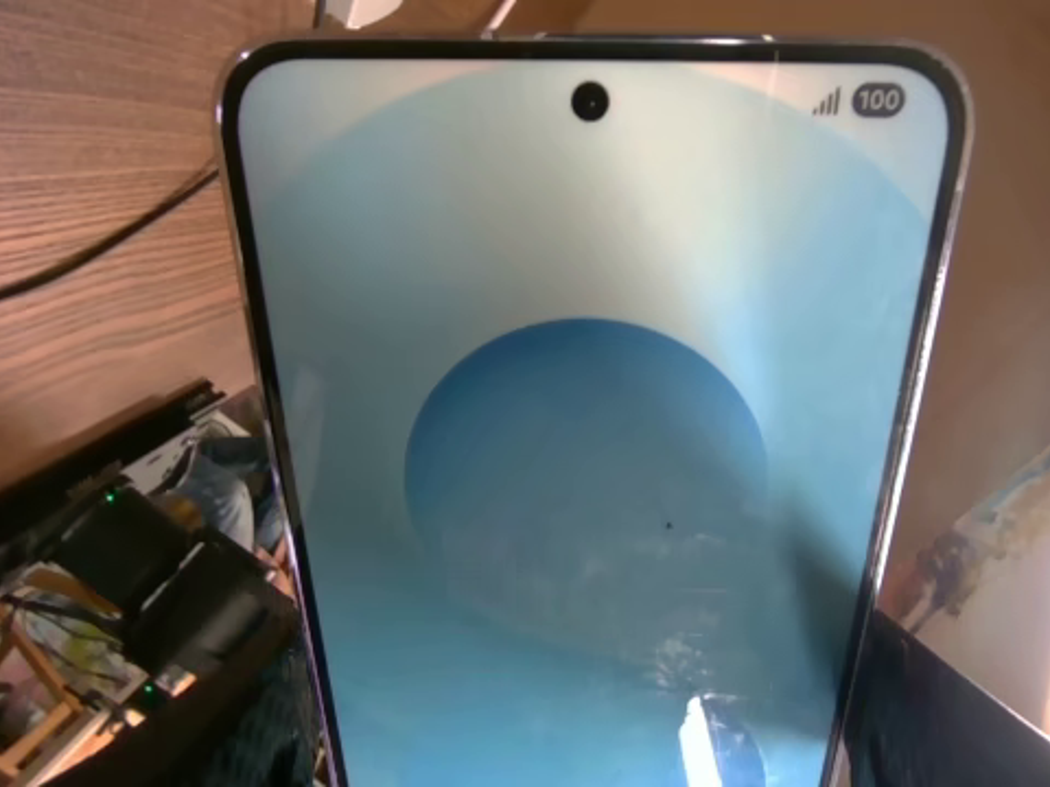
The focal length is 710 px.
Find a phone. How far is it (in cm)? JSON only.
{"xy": [593, 239], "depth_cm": 6.9}
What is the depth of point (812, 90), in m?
0.065
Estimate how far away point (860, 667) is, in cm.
8.8
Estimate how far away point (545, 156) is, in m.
0.066
